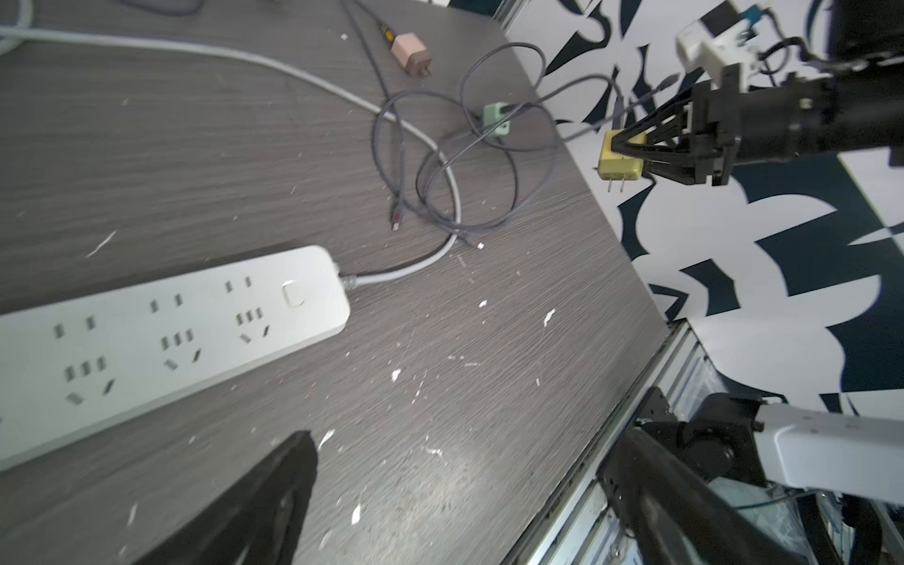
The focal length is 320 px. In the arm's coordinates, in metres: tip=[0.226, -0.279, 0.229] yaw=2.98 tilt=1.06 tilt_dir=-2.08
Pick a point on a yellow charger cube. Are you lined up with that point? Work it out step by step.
Yellow charger cube: at (619, 167)
Spot straight below the gripper: (324, 452)
Gap right in the image ≈ 0.220 m
Gap up in the image ≈ 0.250 m
Image right, in the arm's axes = (cos(yaw), sin(yaw)) = (cos(2.98), sin(2.98)) = (-0.987, 0.161)
Image up, in the arm's axes = (-sin(yaw), cos(yaw)) = (-0.161, -0.987)
Move = gap right × image right + gap up × image up = 0.220 × (-0.987, 0.161) + 0.250 × (-0.161, -0.987) = (-0.257, -0.211) m
New position = tip + move = (0.226, -0.279) + (-0.257, -0.211) = (-0.031, -0.490) m
Length of the move = √((-0.257)² + (-0.211)²) = 0.333 m
Lined up (within 0.02 m)? 0.333 ≥ 0.02, so no
